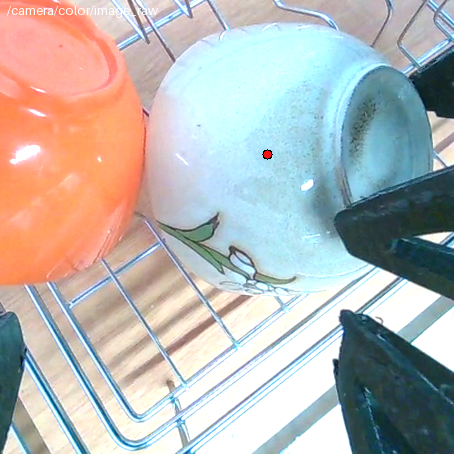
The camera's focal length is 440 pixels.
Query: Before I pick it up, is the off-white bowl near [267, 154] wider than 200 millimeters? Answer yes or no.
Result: No.
